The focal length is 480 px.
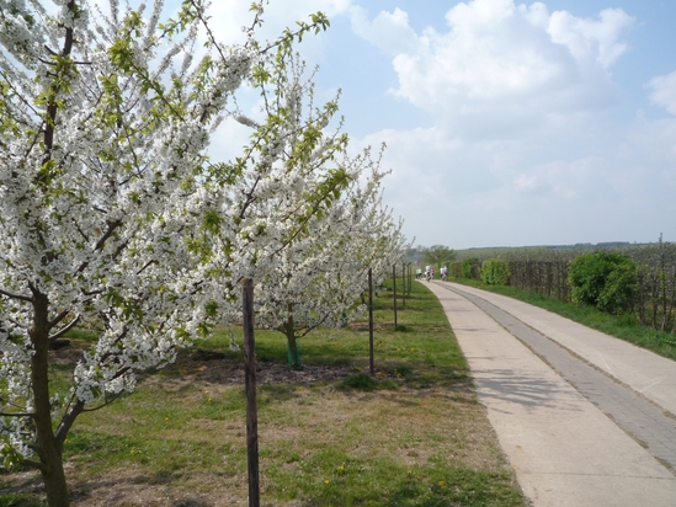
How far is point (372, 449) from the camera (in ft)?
17.6

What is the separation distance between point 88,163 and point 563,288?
20.5m

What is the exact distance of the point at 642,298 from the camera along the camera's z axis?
43.7 feet

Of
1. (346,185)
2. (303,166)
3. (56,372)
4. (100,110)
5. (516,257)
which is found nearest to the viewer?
(100,110)

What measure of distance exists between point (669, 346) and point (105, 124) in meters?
11.5

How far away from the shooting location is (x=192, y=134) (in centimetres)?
344

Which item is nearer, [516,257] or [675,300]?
[675,300]

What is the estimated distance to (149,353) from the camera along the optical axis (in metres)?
3.41

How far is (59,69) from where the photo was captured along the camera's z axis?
10.6 ft

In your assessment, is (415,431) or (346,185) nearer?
(346,185)

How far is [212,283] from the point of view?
11.7 feet

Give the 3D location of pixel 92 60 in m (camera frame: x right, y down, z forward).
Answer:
(-2.29, -1.80, 4.50)

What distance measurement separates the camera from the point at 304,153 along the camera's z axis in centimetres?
461

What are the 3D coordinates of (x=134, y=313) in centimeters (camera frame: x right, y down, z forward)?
(-134, 39, 316)

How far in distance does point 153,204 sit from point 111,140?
87 cm

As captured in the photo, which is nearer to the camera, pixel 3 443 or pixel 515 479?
pixel 3 443

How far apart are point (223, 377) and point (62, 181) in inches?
245

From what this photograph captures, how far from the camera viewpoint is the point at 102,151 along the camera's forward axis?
3.57 metres

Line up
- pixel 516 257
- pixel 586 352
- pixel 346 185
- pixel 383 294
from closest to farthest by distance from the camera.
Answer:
1. pixel 346 185
2. pixel 586 352
3. pixel 383 294
4. pixel 516 257

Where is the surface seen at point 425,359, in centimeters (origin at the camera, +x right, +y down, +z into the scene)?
(183, 223, 1005)

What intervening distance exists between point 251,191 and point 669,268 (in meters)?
13.7

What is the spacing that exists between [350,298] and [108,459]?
5.38 meters

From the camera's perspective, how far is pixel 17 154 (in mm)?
2954
